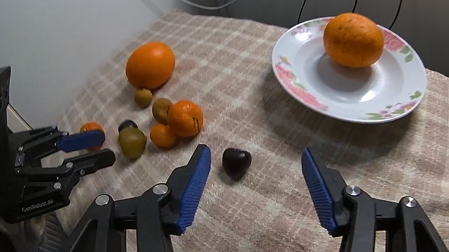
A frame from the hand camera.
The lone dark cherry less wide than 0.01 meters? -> no
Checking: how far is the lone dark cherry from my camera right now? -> 0.161 meters
